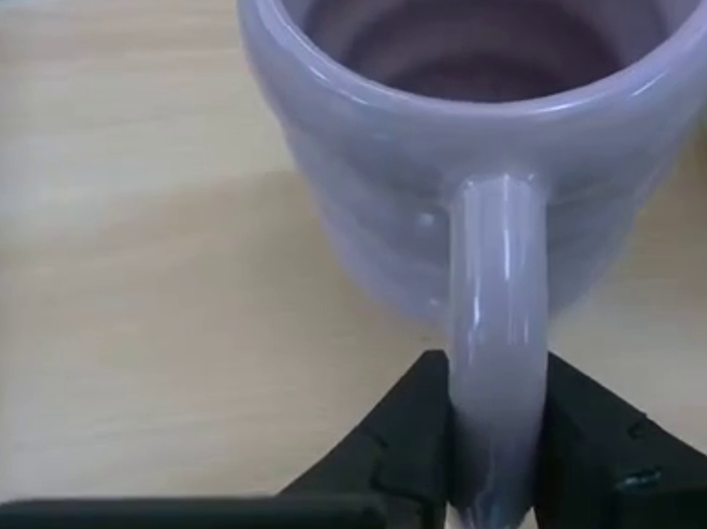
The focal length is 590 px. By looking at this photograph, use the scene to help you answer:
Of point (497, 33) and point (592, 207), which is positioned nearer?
point (592, 207)

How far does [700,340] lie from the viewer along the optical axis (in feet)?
0.560

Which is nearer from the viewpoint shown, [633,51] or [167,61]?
[633,51]

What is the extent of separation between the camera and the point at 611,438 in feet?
0.218

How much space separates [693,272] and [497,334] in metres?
0.131

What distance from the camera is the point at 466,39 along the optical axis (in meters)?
0.154

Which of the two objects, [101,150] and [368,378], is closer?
[368,378]

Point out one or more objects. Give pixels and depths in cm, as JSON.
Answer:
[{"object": "purple mug", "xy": [492, 112], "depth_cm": 7.8}]

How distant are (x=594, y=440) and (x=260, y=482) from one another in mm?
147

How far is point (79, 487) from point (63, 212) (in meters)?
0.097

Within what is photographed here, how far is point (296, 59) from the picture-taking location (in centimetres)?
8.6

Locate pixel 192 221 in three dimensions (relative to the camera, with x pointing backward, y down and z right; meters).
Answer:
(-0.216, -0.015, -0.056)

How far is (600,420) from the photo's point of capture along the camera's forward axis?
2.82 inches

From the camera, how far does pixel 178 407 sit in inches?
8.00

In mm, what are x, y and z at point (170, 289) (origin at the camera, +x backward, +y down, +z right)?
(-213, 9, -62)

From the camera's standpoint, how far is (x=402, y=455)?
66 millimetres

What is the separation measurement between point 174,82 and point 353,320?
11.4 cm

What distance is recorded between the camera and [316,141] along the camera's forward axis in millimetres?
91
